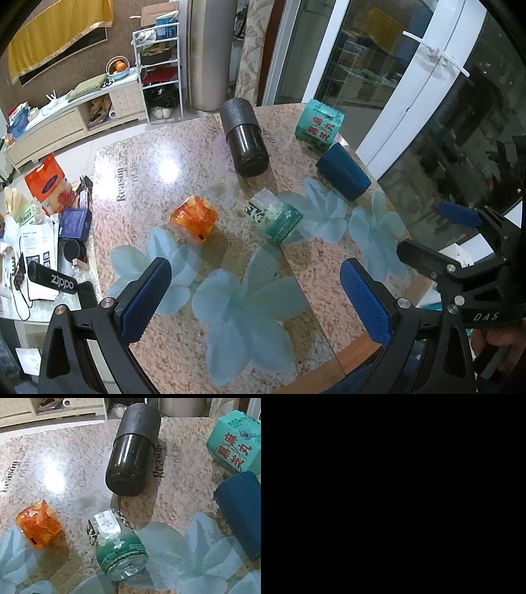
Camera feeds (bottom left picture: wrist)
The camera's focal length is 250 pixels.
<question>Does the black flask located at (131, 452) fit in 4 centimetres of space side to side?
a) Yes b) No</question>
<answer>b</answer>
